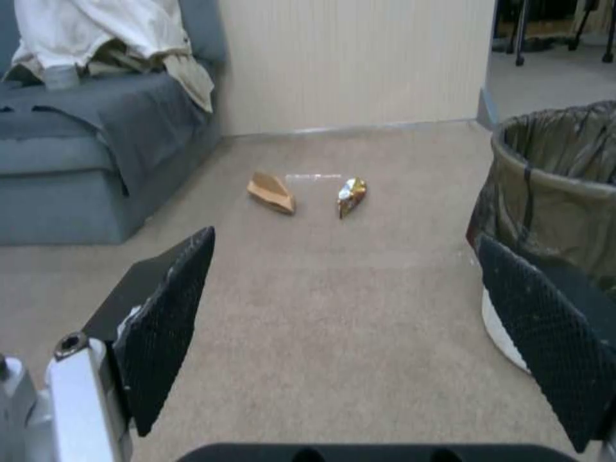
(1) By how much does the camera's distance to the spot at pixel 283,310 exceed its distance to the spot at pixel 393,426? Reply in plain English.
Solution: The camera's distance to the spot at pixel 283,310 is greater than its distance to the spot at pixel 393,426 by 210 millimeters.
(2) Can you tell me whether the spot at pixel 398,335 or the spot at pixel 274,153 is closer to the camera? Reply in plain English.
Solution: The nearer to the camera, of the spot at pixel 398,335 and the spot at pixel 274,153, is the spot at pixel 398,335.
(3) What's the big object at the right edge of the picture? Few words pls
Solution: a lined trash can
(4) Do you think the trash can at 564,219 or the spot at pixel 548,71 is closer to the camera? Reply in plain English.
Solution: Weighing the trash can at 564,219 against the spot at pixel 548,71 for camera distance, the nearer is the trash can at 564,219.
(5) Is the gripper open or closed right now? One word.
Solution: open
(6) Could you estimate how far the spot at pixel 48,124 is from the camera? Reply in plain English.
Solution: The estimated depth of the spot at pixel 48,124 from the camera is 770 millimeters.
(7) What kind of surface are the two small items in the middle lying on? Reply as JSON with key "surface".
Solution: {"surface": "floor"}
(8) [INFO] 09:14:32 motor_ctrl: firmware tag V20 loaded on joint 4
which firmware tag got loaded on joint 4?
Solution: V20
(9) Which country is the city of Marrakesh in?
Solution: Marrakesh is in Morocco.
